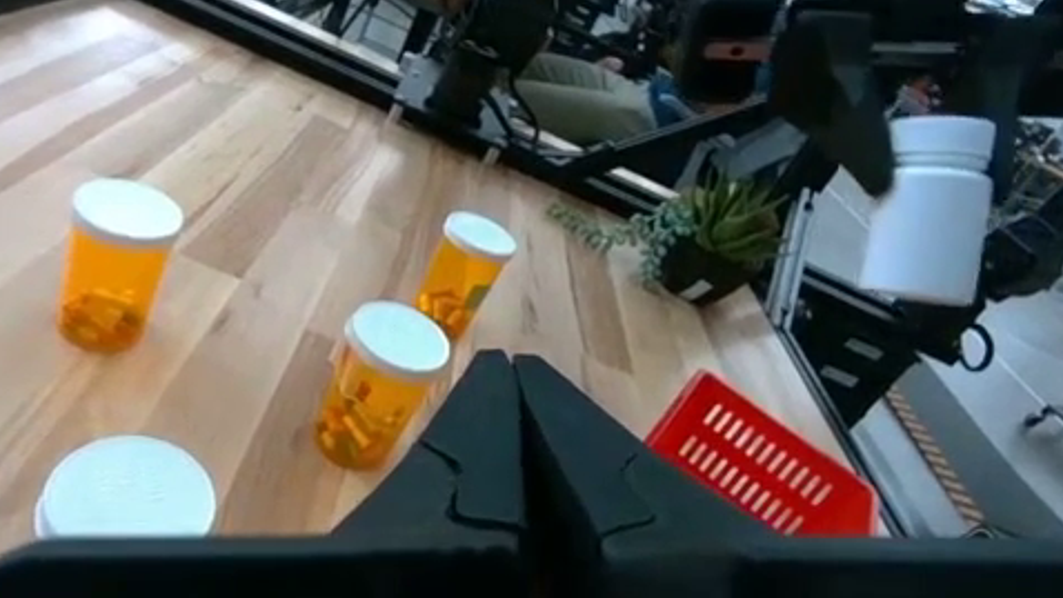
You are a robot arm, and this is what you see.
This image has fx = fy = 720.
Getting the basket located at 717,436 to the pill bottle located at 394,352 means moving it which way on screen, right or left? left
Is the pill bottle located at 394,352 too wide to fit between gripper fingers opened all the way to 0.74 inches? yes
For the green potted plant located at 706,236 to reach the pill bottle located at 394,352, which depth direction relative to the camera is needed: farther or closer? closer
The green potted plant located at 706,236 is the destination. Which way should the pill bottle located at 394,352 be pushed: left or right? right
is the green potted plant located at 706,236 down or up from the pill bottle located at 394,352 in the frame up
